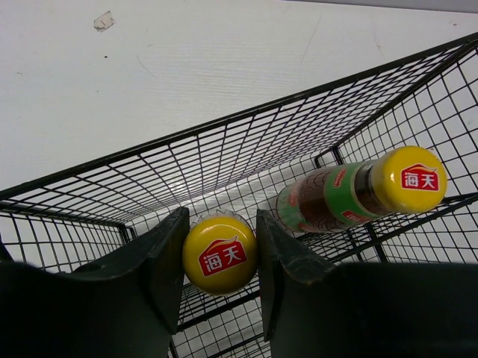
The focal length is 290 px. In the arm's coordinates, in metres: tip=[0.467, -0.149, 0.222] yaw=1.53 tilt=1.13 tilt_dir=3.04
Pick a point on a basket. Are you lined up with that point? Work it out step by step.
Basket: pixel (67, 218)
Where the gripper would land if lowered vertically: (222, 214)
Gap right in the picture: about -0.095 m
Gap up in the picture: about 0.002 m
Picture right, in the arm's axes = (cos(yaw), sin(yaw)) = (cos(1.53), sin(1.53)) = (0.041, 0.999)
Picture up, in the arm's axes = (-sin(yaw), cos(yaw)) = (-0.999, 0.041)
Move = gap right * picture right + gap up * picture up = -0.095 * (0.041, 0.999) + 0.002 * (-0.999, 0.041) = (-0.006, -0.095) m
Target = tip + move = (0.467, -0.149) + (-0.006, -0.095) = (0.461, -0.244) m
Length of the move = sqrt((-0.006)^2 + (-0.095)^2) = 0.095 m
Lined up (within 0.02 m)? 0.095 >= 0.02, so no
